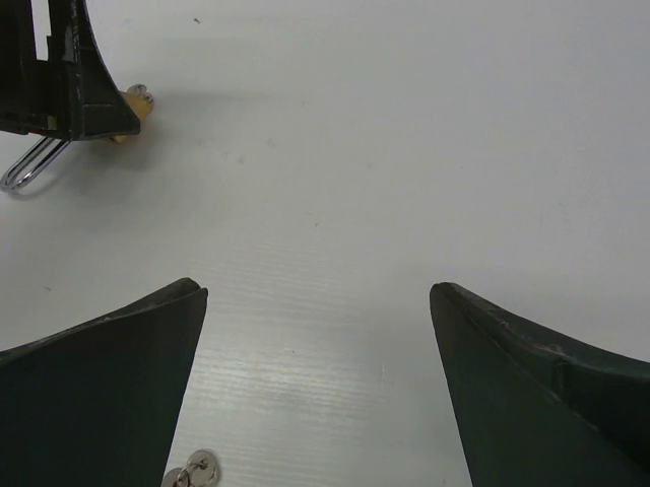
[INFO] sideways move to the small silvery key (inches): left by 2.7
